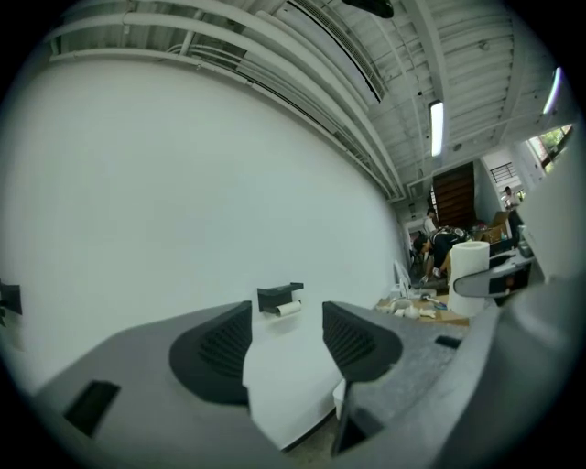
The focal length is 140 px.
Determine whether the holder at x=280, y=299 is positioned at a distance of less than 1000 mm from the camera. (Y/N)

Y

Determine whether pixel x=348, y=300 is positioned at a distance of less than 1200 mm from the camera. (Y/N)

Y

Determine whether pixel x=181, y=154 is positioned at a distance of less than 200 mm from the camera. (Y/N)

N

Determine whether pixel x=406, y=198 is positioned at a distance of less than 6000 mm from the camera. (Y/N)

Y

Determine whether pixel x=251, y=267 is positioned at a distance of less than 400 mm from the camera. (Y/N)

N

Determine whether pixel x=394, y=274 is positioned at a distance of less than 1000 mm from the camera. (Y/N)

N

